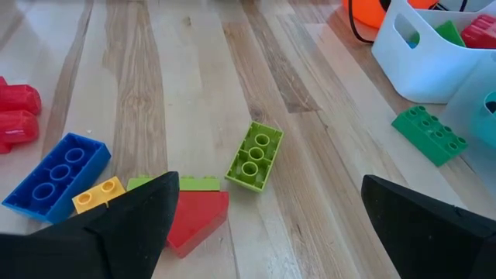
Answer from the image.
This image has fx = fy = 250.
<question>Relative to my fingertips, how far to the side is the yellow brick at pixel [99, 196]?</question>
<answer>12cm to the left</answer>
<question>Which is more near to the fingers, the red brick at pixel [194, 221] or the blue brick at pixel [54, 172]?</question>
<answer>the red brick</answer>
<question>Under 7.3cm from my fingertips to the lime brick at pixel [255, 156]? Reply YES or NO.</question>
<answer>NO</answer>
